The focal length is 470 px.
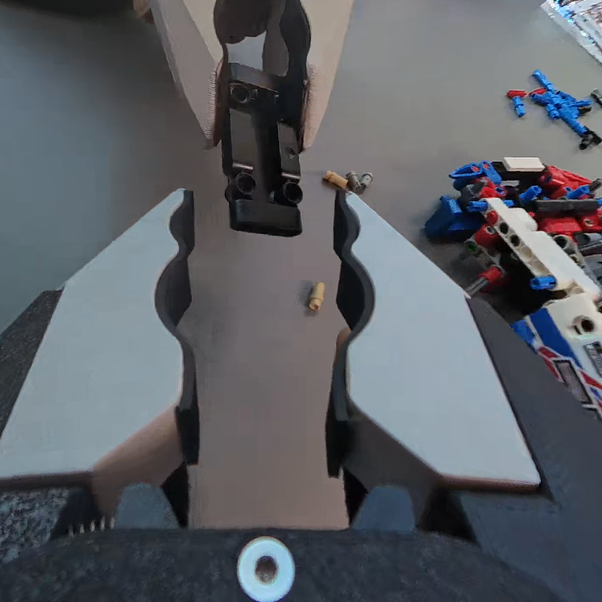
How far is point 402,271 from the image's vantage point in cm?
10.1

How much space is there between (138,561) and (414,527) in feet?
0.11

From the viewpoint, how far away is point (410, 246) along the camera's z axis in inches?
4.26

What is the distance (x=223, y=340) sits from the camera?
0.620 ft

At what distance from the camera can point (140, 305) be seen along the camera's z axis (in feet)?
0.29

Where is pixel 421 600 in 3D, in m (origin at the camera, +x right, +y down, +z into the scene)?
(0.012, 0.029, 0.053)

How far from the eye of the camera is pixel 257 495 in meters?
0.17

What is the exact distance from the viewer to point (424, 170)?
271 mm

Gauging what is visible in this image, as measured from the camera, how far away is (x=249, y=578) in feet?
0.18

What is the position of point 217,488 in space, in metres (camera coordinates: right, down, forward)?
(-0.029, 0.060, 0.167)

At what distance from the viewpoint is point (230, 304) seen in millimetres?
196

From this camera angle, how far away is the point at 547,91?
348mm

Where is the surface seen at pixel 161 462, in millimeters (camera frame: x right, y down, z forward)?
(-21, 23, 73)
